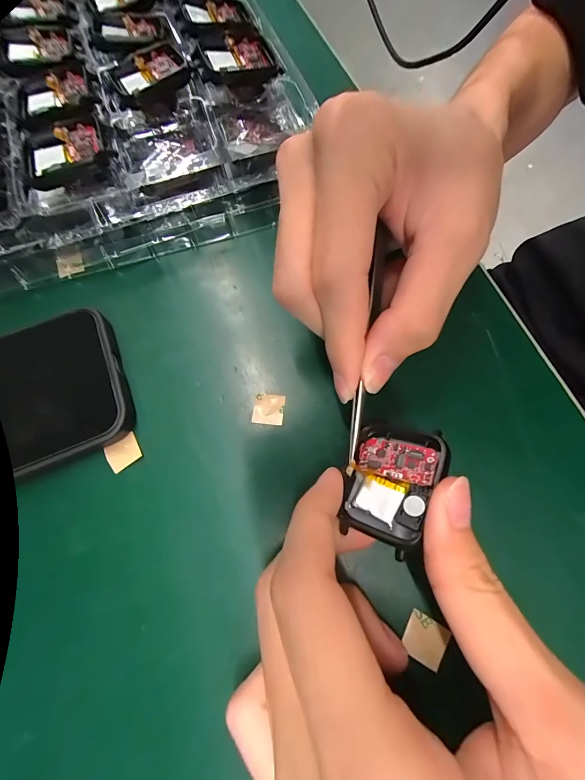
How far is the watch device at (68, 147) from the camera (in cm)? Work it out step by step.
Endpoints: (24, 162), (103, 139)
Actual size ≈ 4.2 cm
Size in the image = √((103 − 24)² + (162 − 139)²) = 82 px
Focal length ≈ 320 px
Distance from the camera = focal length × actual size ÷ size in the image = 320 × 4.2 ÷ 82 = 16.4 cm
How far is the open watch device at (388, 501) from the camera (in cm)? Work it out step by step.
Endpoints: (442, 436), (396, 559)
Actual size ≈ 5.3 cm
Size in the image = √((442 − 396)² + (559 − 436)²) = 131 px
Distance from the camera = focal length × actual size ÷ size in the image = 320 × 5.3 ÷ 131 = 12.9 cm
